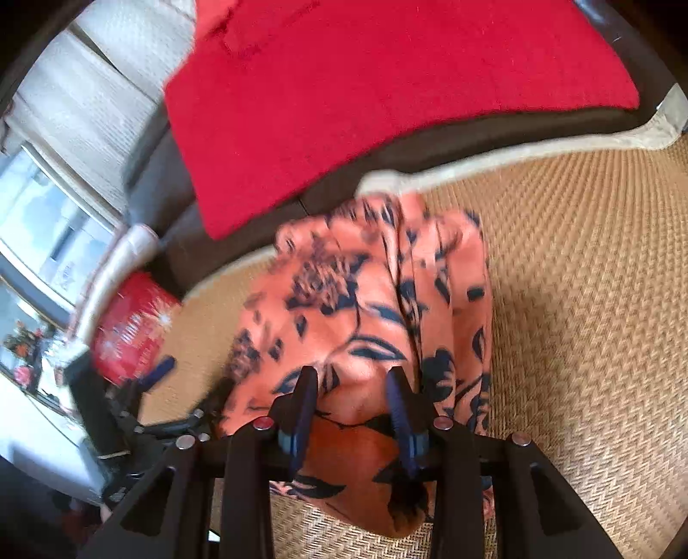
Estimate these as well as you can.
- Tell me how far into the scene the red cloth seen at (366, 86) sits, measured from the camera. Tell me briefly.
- I'd estimate 26.5 cm.
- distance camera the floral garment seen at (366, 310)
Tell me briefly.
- 14.8 cm.
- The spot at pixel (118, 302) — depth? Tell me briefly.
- Estimated at 46.5 cm.
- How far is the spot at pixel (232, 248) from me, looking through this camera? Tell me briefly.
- 50.9 cm.
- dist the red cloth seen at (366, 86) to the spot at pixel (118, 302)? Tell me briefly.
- They're about 67.3 cm apart.
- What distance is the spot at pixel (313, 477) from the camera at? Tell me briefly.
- Maybe 9.9 cm.
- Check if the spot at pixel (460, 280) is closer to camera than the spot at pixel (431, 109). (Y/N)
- Y
